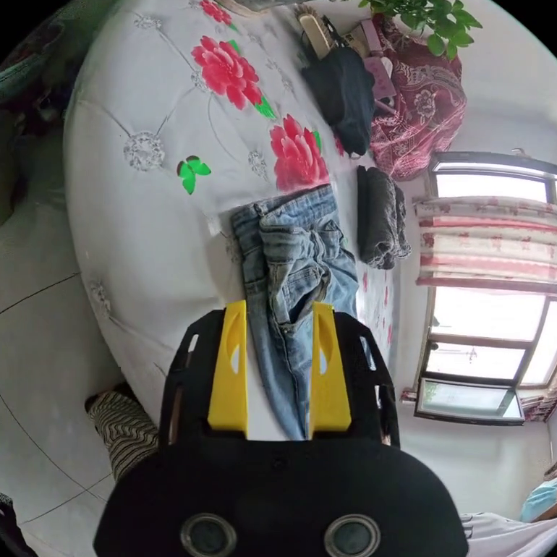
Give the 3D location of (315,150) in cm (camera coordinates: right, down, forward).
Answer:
(7.2, -26.6, 37.7)

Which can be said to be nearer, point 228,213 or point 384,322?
point 228,213

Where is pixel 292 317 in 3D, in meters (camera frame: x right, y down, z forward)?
(0.016, 0.043, 0.225)

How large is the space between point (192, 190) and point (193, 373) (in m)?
0.15

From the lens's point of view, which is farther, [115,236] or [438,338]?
[438,338]

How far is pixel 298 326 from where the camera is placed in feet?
0.73

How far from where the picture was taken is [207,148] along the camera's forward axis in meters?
0.17

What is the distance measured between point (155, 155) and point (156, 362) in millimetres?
167

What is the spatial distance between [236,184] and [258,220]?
5.5cm

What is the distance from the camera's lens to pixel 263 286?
0.676 ft

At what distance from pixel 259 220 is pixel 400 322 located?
227.2cm

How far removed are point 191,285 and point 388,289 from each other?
1608 mm

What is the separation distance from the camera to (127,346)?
124 mm

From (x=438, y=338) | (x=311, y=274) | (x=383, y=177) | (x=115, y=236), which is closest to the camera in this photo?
(x=115, y=236)

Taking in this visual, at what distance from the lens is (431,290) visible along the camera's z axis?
1.74 metres

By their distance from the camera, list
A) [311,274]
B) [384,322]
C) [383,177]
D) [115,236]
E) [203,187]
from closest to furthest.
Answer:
[115,236], [203,187], [311,274], [383,177], [384,322]

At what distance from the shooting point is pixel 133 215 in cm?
12.6

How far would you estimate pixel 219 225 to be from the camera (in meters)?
0.19

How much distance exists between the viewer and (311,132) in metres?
0.37

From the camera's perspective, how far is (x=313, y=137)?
0.38 metres

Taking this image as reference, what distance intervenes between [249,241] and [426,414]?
9.363ft

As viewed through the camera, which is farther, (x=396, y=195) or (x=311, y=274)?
(x=396, y=195)

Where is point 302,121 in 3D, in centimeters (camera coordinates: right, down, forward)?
(4.3, -31.3, 33.9)
